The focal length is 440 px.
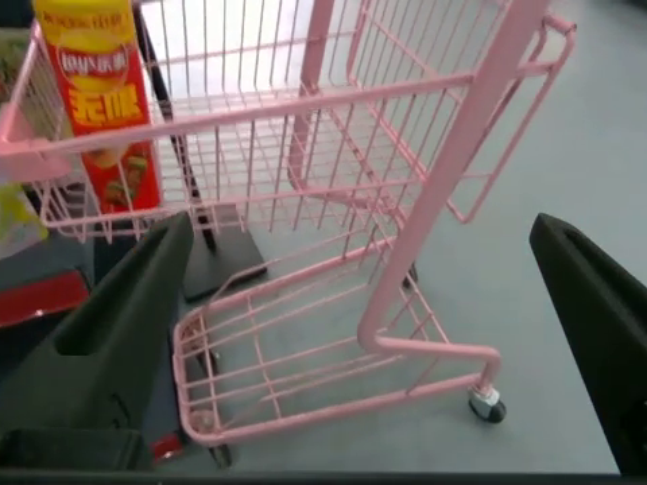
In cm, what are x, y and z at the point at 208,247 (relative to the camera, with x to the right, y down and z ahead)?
(-30.7, 1.3, 118.2)

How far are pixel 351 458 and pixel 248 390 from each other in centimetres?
25.2

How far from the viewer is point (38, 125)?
415 millimetres

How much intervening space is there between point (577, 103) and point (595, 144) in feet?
0.93

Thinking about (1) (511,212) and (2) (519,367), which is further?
(1) (511,212)

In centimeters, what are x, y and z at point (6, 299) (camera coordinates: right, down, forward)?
(-37.8, 6.8, 52.9)

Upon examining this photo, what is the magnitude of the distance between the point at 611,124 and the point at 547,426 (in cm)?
126.9

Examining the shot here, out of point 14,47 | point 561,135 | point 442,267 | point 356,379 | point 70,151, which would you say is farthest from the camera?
point 561,135

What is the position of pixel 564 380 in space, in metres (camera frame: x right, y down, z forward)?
(0.544, 0.314, 1.003)

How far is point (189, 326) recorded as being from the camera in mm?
946

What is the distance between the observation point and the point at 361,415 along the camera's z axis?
0.96m

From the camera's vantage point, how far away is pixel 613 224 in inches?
52.55

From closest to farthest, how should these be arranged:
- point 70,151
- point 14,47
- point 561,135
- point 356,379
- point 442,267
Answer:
1. point 70,151
2. point 14,47
3. point 356,379
4. point 442,267
5. point 561,135

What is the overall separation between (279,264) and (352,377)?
0.36 meters

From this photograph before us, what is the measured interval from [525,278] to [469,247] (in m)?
0.17

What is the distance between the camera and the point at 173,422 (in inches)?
31.77

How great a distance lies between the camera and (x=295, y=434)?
93.5cm

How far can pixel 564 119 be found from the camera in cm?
170.2

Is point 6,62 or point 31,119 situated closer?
point 31,119

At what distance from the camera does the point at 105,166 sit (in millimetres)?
406

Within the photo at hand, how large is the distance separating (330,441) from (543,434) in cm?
44.6

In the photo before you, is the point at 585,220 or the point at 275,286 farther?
the point at 585,220

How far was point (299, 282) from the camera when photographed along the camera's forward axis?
110.9 centimetres
